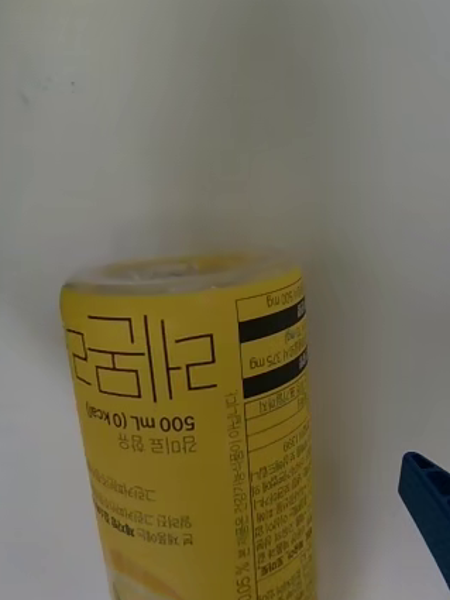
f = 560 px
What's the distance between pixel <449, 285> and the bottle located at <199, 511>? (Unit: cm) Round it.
About 9 cm apart.
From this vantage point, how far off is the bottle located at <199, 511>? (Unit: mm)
Its depth is about 127 mm.
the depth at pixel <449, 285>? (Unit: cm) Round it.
It's 15 cm away.
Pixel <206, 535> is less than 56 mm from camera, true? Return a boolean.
False
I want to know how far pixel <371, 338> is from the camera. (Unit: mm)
Roughly 162 mm from the viewpoint.
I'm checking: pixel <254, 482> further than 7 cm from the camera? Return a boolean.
True
